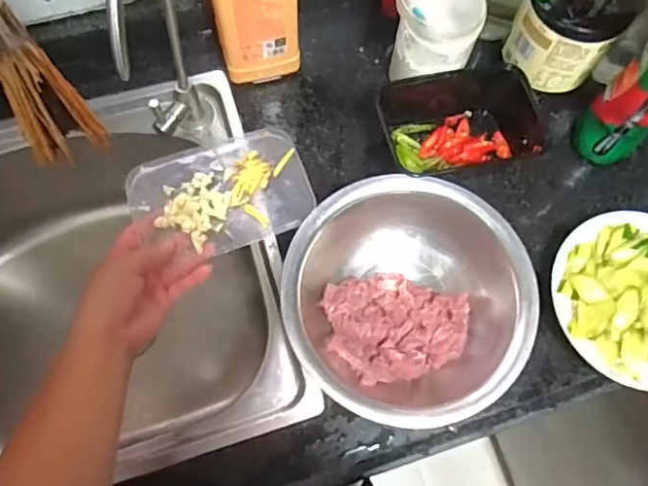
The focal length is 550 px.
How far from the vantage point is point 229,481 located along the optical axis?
0.705 metres

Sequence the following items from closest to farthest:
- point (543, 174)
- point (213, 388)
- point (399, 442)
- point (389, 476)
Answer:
point (399, 442) → point (543, 174) → point (213, 388) → point (389, 476)

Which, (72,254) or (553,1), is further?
(72,254)

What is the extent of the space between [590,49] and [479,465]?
929 millimetres

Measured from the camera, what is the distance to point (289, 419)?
1.720 ft

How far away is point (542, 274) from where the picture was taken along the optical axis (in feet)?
1.826

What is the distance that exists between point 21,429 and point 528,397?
1.445ft

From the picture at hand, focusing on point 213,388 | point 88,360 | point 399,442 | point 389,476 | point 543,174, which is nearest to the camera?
point 88,360

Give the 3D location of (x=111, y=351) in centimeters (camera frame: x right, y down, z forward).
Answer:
(-17.7, 9.0, 45.6)

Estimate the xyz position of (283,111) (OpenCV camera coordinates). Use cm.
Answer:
(-4.8, -15.5, 64.4)

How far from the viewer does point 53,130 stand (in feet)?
1.479

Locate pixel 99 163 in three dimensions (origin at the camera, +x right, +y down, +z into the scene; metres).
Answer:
(-0.321, -0.113, 0.785)

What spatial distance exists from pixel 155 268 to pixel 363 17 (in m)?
0.421

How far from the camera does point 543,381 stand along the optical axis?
1.783ft

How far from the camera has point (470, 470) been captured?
118.0 centimetres

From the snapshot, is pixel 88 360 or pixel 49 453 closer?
pixel 49 453

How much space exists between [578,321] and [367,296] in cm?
21.0

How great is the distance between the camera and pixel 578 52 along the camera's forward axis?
557 mm

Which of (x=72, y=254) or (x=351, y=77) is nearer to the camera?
(x=351, y=77)

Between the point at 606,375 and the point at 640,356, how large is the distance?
1.64 inches

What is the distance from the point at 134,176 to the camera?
0.550 m

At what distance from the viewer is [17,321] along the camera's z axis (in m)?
0.756

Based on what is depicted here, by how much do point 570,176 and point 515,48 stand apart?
18.9 centimetres
